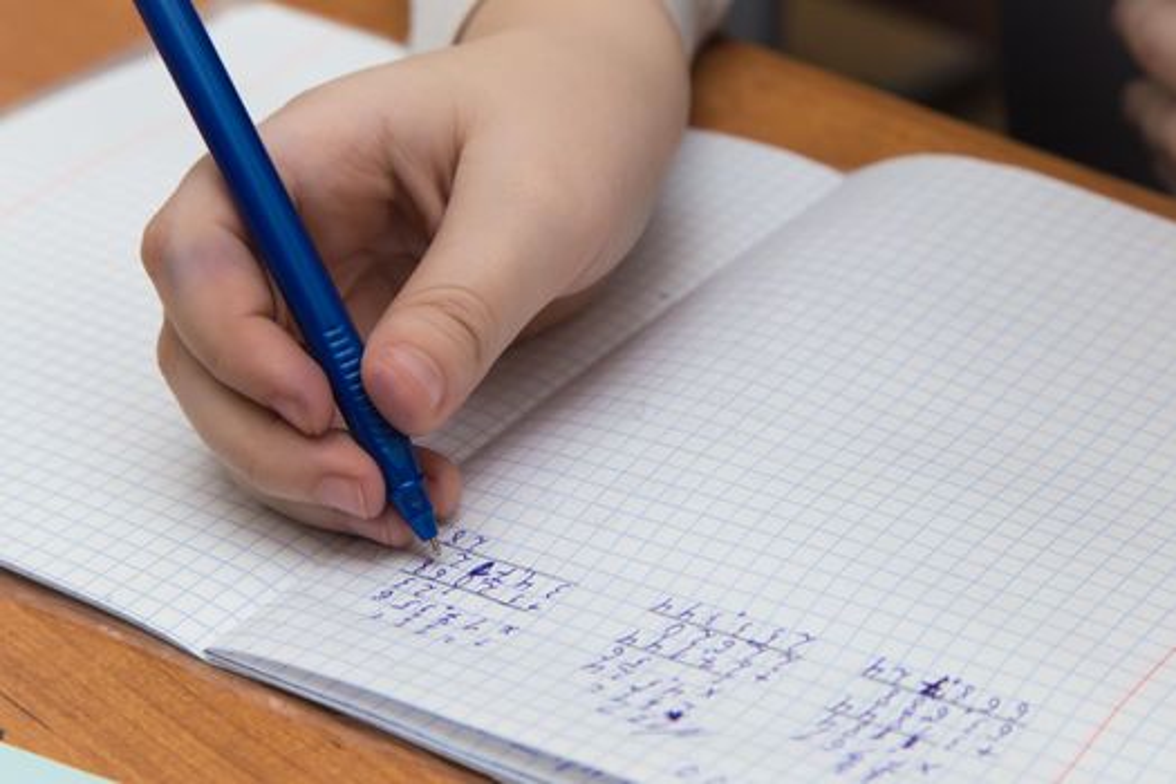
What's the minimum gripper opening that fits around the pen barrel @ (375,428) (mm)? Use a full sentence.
In reality, the pen barrel @ (375,428) is 6 millimeters wide.
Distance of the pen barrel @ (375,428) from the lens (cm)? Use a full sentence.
Measured from the camera, the pen barrel @ (375,428) is 52.2 centimeters away.
